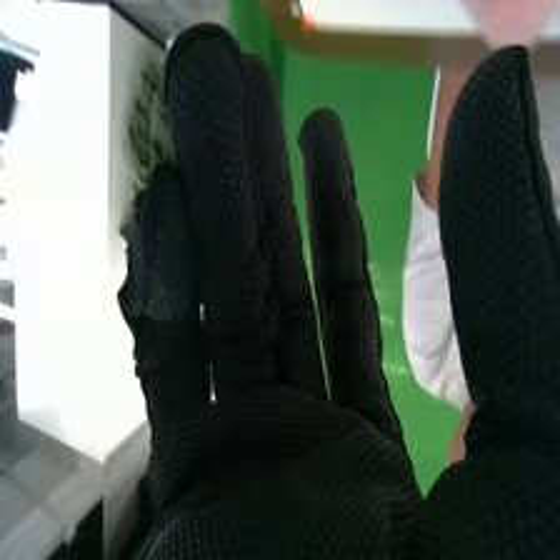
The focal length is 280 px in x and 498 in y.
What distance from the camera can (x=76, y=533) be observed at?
1.77 m

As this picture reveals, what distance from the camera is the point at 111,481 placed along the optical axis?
189.5 centimetres
